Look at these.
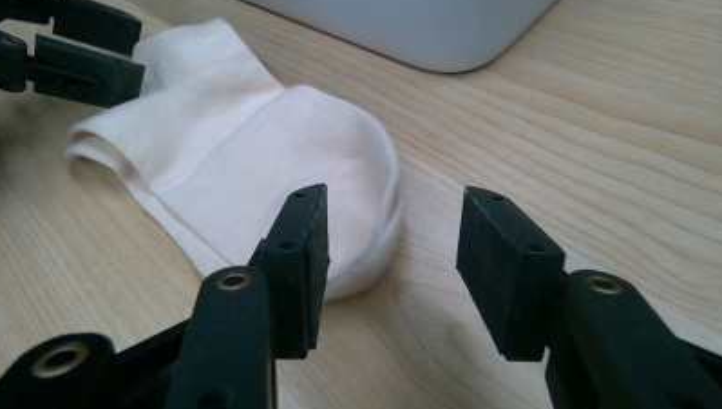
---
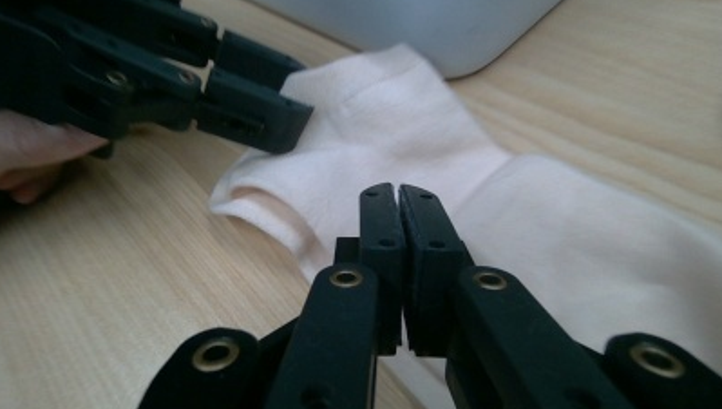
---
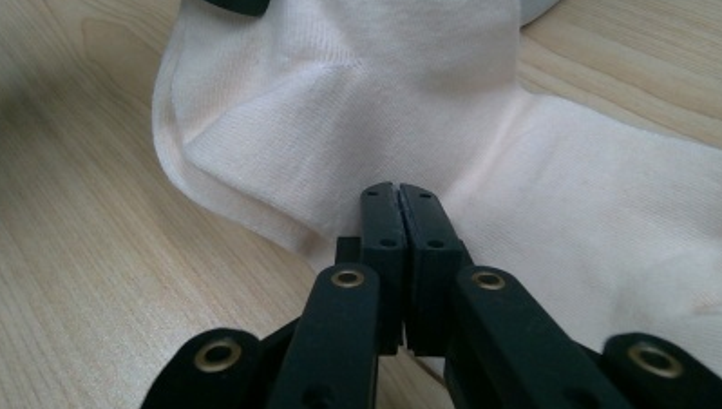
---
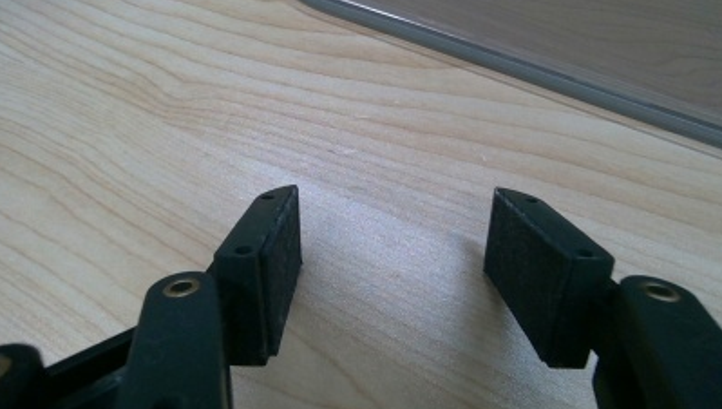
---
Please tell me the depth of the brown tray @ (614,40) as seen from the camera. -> 151 millimeters
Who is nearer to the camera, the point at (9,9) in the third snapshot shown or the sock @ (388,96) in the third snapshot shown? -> The sock @ (388,96) in the third snapshot shown
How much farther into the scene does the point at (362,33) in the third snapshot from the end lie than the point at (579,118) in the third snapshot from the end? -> 31 millimeters
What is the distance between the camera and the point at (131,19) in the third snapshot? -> 186 millimeters
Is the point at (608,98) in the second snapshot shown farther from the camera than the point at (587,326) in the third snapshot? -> Yes
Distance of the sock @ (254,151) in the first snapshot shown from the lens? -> 167 millimeters
